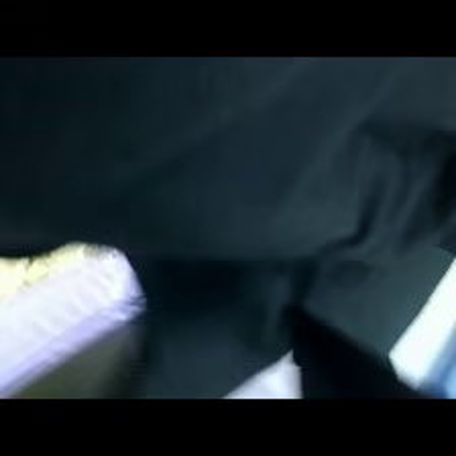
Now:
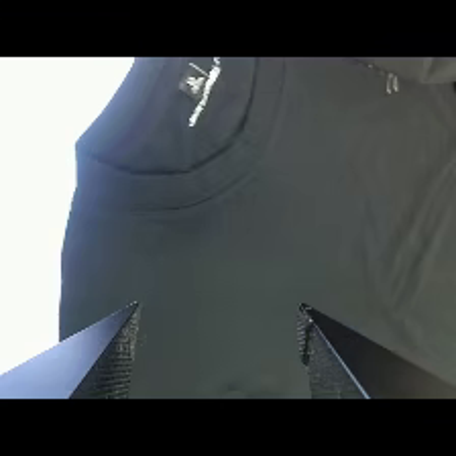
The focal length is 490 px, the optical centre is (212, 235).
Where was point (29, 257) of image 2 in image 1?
out of view
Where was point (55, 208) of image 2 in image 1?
out of view
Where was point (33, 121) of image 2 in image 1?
out of view
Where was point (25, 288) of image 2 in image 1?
out of view
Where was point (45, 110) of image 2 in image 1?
out of view
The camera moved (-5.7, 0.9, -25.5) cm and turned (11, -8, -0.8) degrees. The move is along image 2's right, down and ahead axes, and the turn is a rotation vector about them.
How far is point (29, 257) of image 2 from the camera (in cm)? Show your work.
Same point in image 1: out of view, so can't triangulate
Depth by eye ≈ 28.8 cm
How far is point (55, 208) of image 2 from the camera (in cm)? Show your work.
Same point in image 1: out of view, so can't triangulate
Depth by eye ≈ 28.6 cm
